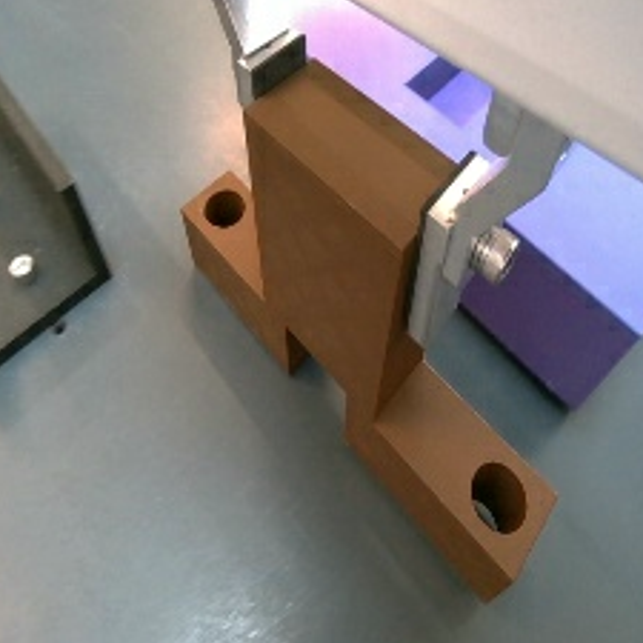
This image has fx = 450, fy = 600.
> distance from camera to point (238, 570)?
around 0.172 m
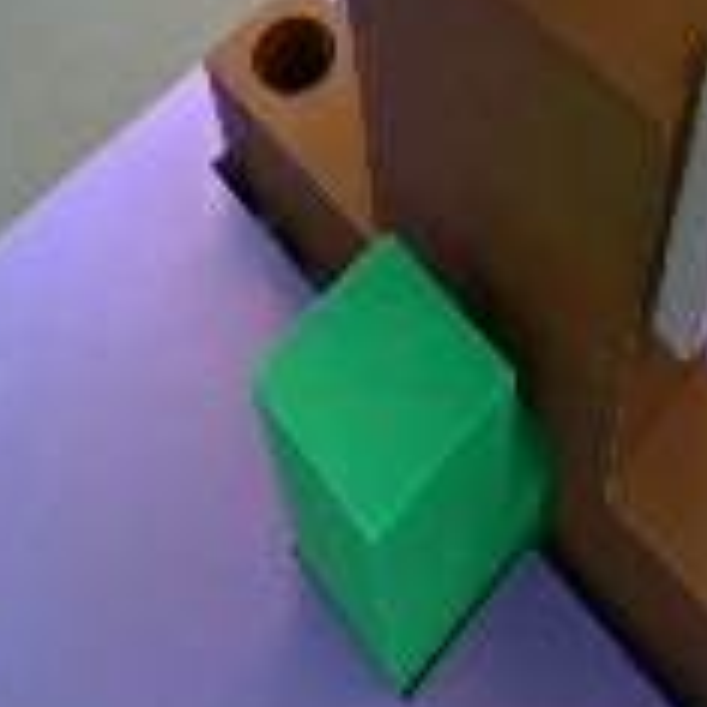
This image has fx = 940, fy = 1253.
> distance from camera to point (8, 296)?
around 0.228 m
